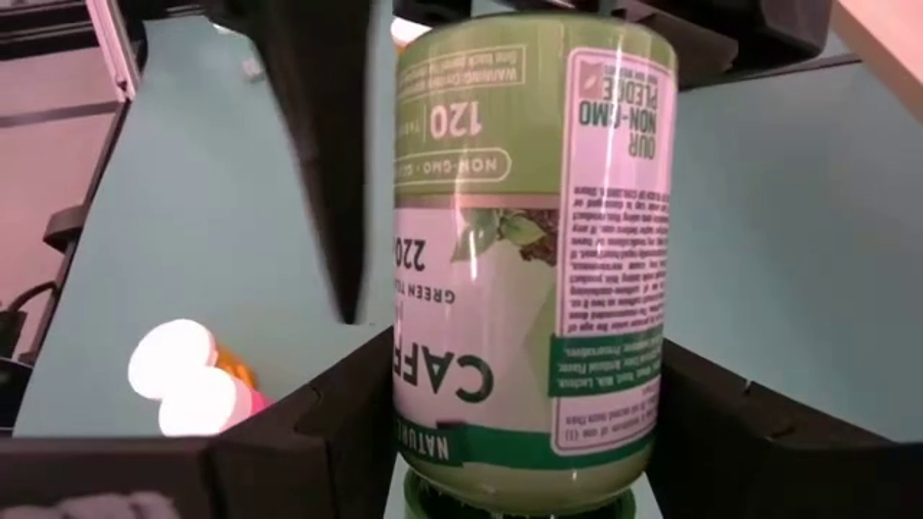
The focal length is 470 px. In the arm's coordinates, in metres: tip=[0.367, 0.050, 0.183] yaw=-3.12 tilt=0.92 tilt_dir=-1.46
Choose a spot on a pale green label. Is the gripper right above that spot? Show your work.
Pale green label: pixel (527, 247)
Where the gripper would land: (508, 340)
Offset right in the image ≈ 0.004 m
Offset up in the image ≈ -0.005 m (measured parallel to the ground, though from here the point appears above the landing spot)
Image right, in the arm's axes = (cos(yaw), sin(yaw)) = (cos(-3.12), sin(-3.12)) = (-1.000, -0.022)
Image up, in the arm's axes = (-sin(yaw), cos(yaw)) = (0.022, -1.000)
Move = offset right × image right + offset up × image up = 0.004 × (-1.000, -0.022) + (-0.005) × (0.022, -1.000) = (-0.004, 0.005) m
Target = tip + move = (0.367, 0.050) + (-0.004, 0.005) = (0.363, 0.055) m
Length of the move = √((-0.004)² + 0.005²) = 0.006 m
Lined up (within 0.02 m)? 0.006 < 0.02, so yes
